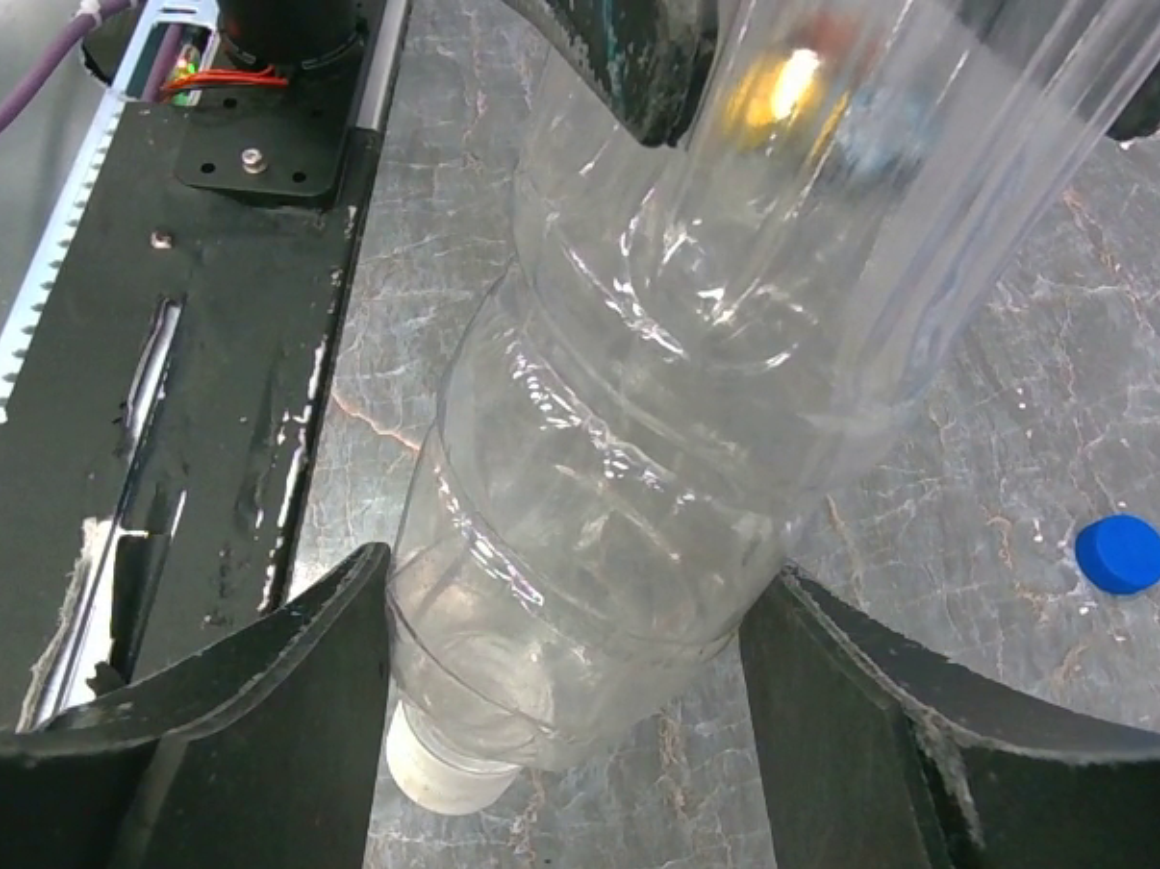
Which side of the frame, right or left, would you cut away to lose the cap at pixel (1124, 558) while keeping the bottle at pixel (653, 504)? Right
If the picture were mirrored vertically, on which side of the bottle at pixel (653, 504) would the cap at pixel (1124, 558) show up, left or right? Right
